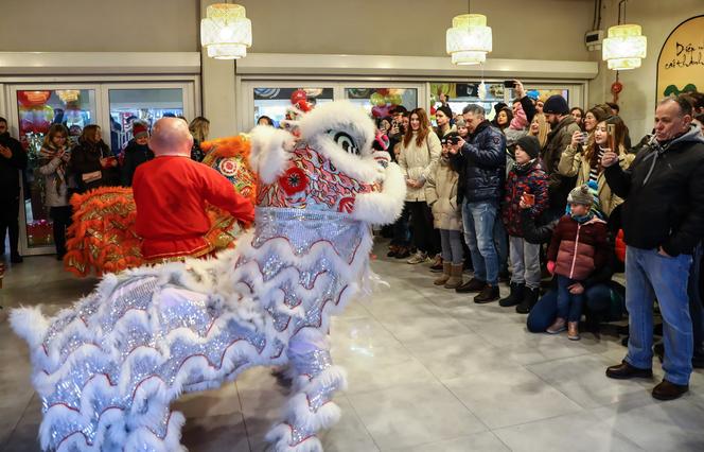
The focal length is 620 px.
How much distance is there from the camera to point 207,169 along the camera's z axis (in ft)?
9.09

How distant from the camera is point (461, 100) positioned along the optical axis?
834 centimetres

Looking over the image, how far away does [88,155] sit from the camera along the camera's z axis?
6574mm

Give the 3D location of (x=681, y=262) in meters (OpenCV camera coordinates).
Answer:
(1.59, 0.18, 2.97)

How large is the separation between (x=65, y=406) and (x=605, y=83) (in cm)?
834

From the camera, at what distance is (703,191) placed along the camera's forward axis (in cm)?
283

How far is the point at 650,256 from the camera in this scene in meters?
3.04

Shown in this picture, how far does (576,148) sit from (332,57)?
3763 millimetres

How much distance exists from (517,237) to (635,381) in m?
1.49

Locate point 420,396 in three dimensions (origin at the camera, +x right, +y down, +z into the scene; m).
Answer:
(0.35, 0.87, 3.14)

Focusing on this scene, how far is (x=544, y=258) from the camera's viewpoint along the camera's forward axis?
18.1ft

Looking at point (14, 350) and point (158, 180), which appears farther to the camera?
point (14, 350)

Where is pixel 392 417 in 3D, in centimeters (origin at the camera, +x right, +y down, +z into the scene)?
(19, 91, 291)

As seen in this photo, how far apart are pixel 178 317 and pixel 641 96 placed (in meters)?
7.46

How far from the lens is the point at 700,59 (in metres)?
6.99

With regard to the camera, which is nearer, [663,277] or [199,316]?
[199,316]

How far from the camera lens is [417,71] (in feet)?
25.5

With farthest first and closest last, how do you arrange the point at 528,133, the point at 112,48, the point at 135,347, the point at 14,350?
1. the point at 112,48
2. the point at 528,133
3. the point at 14,350
4. the point at 135,347

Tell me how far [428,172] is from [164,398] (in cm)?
385

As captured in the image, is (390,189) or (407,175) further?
(407,175)

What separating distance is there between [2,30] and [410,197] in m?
4.87

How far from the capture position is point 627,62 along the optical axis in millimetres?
6621

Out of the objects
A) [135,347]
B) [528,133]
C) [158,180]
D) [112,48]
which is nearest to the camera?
[135,347]
